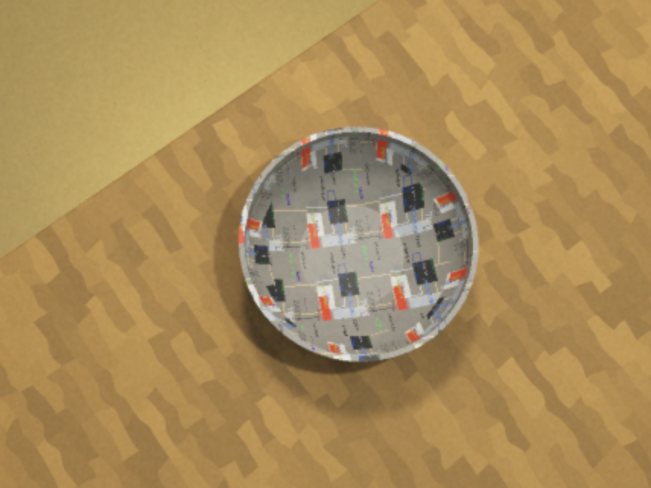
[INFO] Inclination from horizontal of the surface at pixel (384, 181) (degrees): 39°
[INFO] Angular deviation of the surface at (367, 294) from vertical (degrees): 90°
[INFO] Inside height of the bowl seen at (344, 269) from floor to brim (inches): 2.2 inches
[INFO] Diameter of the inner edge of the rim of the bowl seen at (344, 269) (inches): 6.5 inches
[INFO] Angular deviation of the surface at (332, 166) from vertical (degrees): 44°
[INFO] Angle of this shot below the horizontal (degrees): 78°
